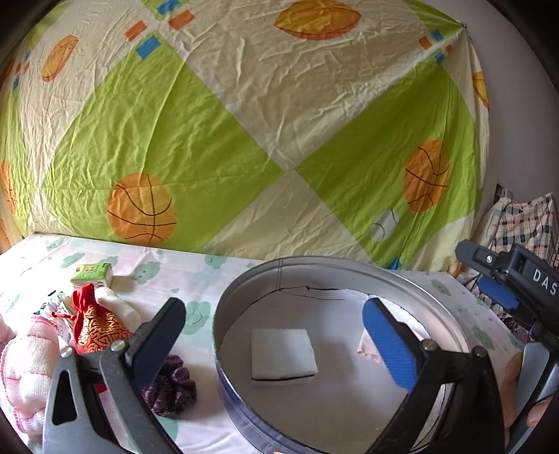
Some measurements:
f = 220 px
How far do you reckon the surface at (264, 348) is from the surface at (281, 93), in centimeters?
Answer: 32.8
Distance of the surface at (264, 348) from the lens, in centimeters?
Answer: 17.6
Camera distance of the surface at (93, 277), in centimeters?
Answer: 22.5
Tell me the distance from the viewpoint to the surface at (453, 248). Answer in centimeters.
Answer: 38.3
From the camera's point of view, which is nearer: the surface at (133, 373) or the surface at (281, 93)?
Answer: surface at (133, 373)
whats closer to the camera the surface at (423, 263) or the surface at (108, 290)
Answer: surface at (108, 290)
